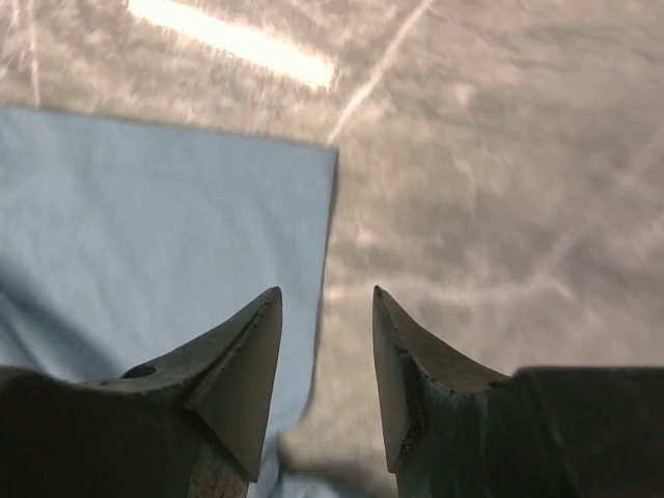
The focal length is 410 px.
[request] How far away from the viewer does the spot at pixel (x=467, y=350) sit? (Unit: mm)
[reply] 214 mm
[request] How far away from the viewer does the spot at pixel (x=142, y=118) sit? (Unit: mm)
[reply] 205 mm
[request] How far away from the viewer does the spot at pixel (x=371, y=389) sit? (Unit: mm)
[reply] 233 mm
[request] How far away from the viewer does the spot at pixel (x=442, y=64) sit? (Unit: mm)
[reply] 172 mm
[request] How far away from the viewer does the spot at pixel (x=312, y=396) sit? (Unit: mm)
[reply] 243 mm
